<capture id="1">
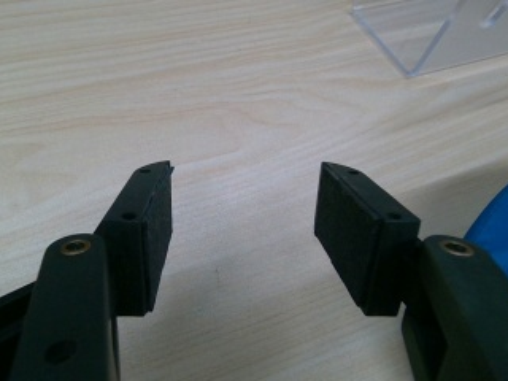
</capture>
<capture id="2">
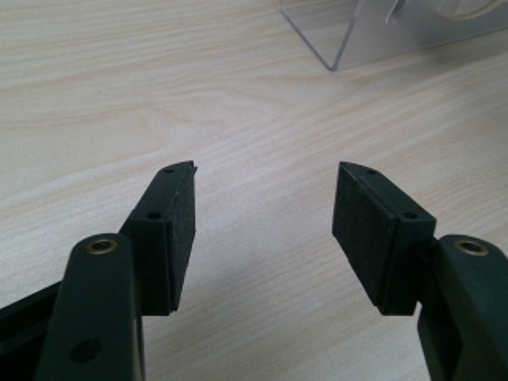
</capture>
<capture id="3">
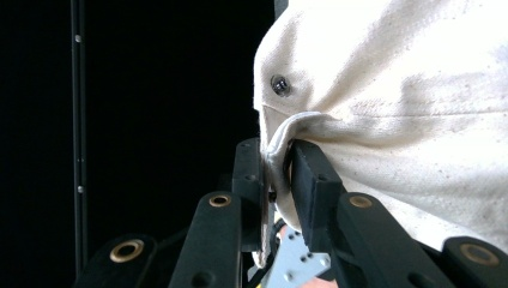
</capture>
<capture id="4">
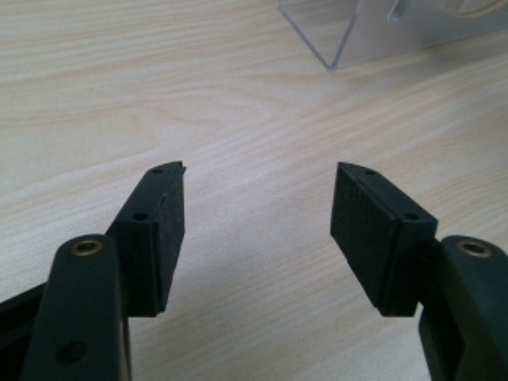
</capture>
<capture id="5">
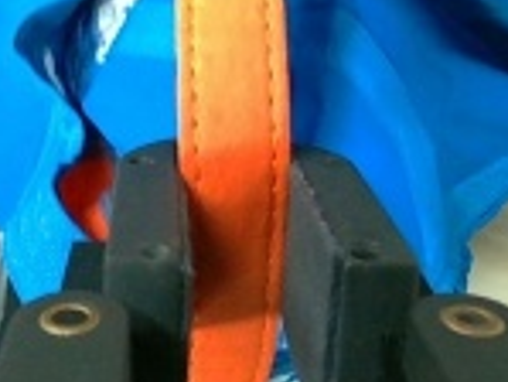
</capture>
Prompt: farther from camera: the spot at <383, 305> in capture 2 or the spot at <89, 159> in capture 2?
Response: The spot at <89, 159> in capture 2

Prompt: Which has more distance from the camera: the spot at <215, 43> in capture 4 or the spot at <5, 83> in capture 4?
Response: The spot at <215, 43> in capture 4

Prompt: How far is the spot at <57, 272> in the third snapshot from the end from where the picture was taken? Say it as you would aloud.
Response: Nine hundred twenty-eight millimetres

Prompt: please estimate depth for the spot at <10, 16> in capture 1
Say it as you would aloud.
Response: One hundred eighty-one millimetres

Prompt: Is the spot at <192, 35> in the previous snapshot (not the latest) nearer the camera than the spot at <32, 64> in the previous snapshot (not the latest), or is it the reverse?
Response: The spot at <32, 64> in the previous snapshot (not the latest)

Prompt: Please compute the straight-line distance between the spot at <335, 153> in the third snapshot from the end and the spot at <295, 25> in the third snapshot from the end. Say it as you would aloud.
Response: Eighty-four millimetres

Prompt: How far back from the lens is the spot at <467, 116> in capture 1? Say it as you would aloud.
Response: One hundred eighty-nine millimetres

